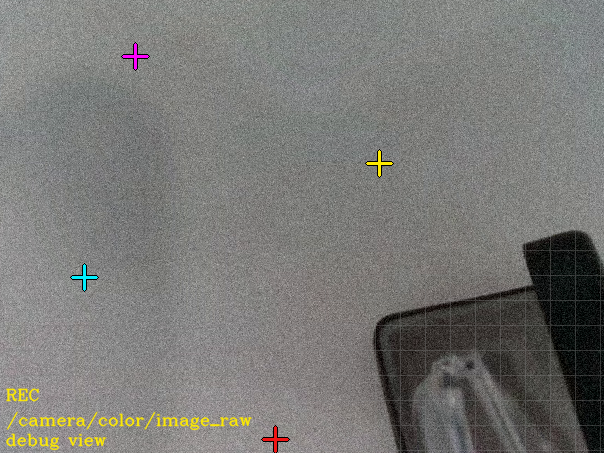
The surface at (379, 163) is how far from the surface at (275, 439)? 11.6 cm.
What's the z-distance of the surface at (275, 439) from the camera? 24.1 cm.
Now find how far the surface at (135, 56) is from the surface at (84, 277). 10.3 cm.
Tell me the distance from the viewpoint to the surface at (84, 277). 26.7 cm.
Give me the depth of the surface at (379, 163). 27.5 cm.
